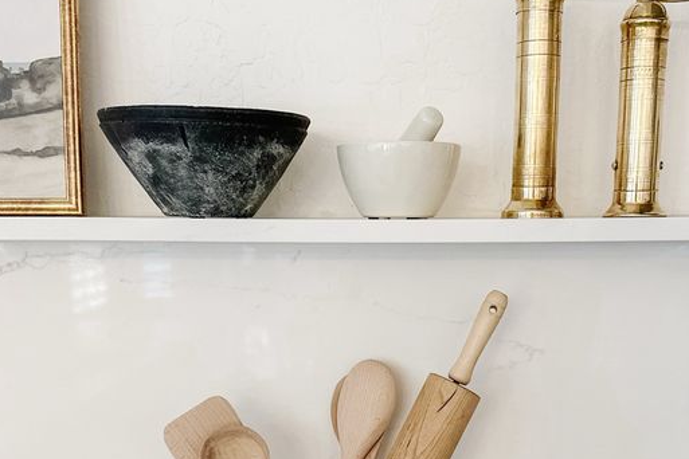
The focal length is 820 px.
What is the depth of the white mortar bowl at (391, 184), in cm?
81.5
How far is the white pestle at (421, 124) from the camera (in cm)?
82.0
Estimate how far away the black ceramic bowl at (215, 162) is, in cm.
78.8
